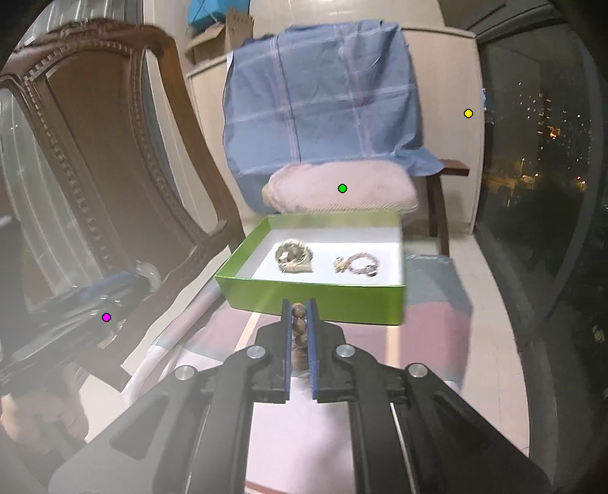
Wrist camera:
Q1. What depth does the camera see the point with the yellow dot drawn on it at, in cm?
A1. 74.3cm

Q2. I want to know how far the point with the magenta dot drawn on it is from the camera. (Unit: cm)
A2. 11.7cm

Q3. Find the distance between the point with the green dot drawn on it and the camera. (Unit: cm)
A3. 53.3cm

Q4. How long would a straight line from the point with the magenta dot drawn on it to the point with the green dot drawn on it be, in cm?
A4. 51.4cm

